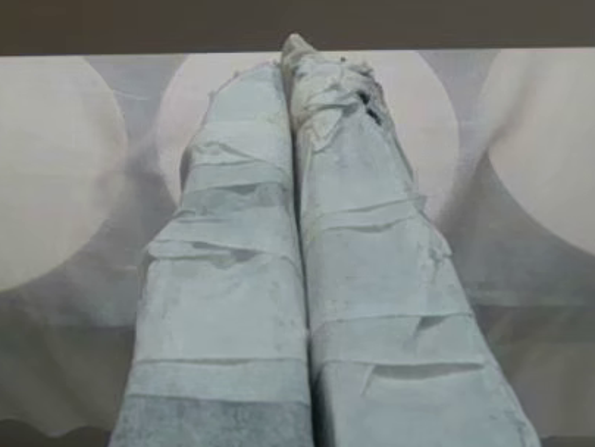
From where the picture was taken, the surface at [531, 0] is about 15.4 inches away.
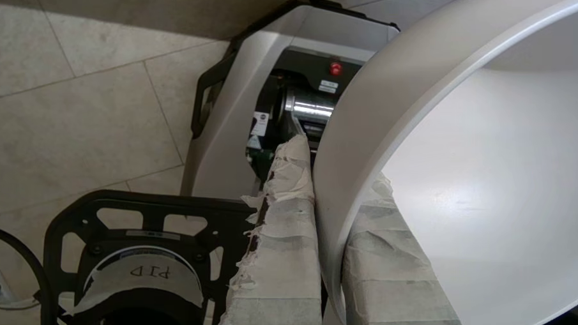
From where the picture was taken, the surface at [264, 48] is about 35.5 inches away.
